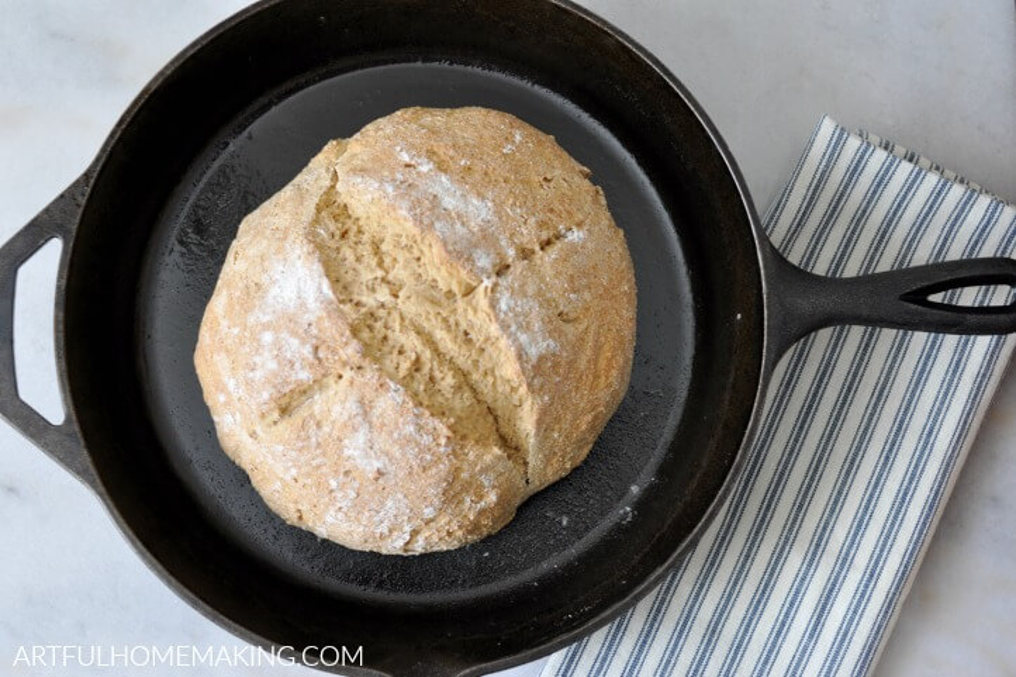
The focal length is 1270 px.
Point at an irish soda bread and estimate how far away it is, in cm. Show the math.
Position in the image: (418, 332)
Edges: (270, 505), (566, 155)
Apparent size = sqrt((566 - 270)^2 + (505 - 155)^2) = 458 px
True size ≈ 18.8 cm
Depth = focal length * true size / apparent size = 1270 * 18.8 / 458 = 52.1 cm
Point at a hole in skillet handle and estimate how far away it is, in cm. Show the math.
Position in the image: (37, 332)
Edges: (37, 251), (42, 417)
Apparent size = sqrt((42 - 37)^2 + (417 - 251)^2) = 166 px
True size ≈ 8.2 cm
Depth = focal length * true size / apparent size = 1270 * 8.2 / 166 = 62.7 cm
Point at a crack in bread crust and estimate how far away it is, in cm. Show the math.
Position in the image: (411, 325)
Edges: (318, 201), (526, 480)
Apparent size = sqrt((526 - 318)^2 + (480 - 201)^2) = 348 px
True size ≈ 14.1 cm
Depth = focal length * true size / apparent size = 1270 * 14.1 / 348 = 51.5 cm
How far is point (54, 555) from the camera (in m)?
0.62
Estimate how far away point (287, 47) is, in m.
0.59
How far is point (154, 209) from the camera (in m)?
0.59
